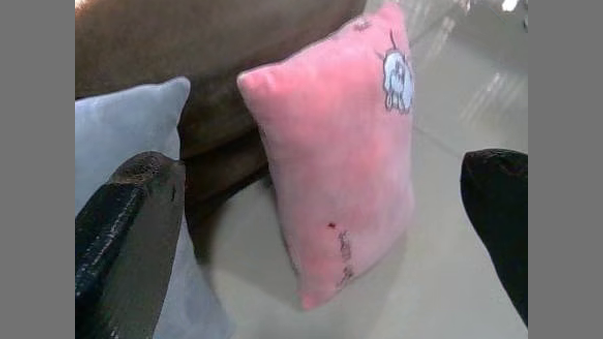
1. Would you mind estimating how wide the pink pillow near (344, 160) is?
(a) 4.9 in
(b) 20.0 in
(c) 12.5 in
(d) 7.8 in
(d) 7.8 in
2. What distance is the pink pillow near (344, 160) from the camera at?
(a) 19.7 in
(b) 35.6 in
(a) 19.7 in
